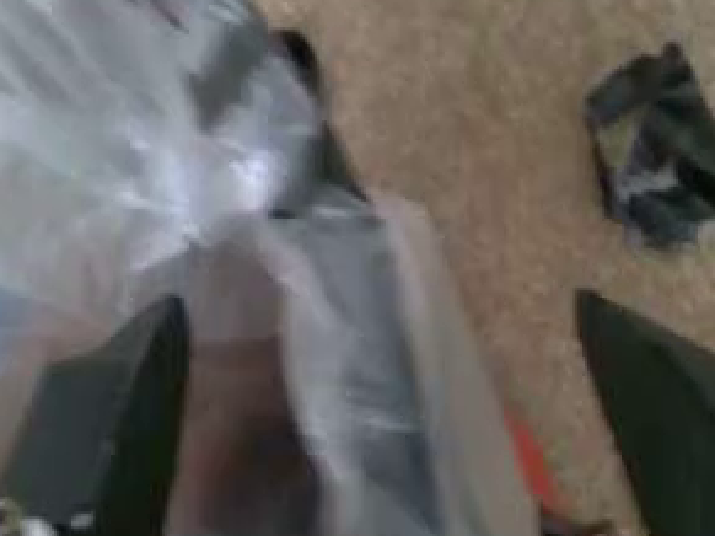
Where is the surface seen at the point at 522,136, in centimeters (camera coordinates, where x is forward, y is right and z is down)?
(36.8, 7.3, -4.3)

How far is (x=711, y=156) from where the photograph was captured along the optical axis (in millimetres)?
331

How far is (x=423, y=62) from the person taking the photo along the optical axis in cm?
39.6

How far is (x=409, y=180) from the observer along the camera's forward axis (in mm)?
389

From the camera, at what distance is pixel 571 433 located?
0.337 metres

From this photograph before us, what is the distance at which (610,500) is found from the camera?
0.328 metres

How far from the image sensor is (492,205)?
1.211ft

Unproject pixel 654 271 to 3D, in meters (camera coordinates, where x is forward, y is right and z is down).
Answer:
(0.335, 0.120, 0.002)

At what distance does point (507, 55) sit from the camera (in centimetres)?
37.7

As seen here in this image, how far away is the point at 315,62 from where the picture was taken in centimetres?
42.0

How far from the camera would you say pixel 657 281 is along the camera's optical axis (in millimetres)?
334

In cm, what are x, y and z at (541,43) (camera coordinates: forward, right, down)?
(37.1, 8.2, -7.5)
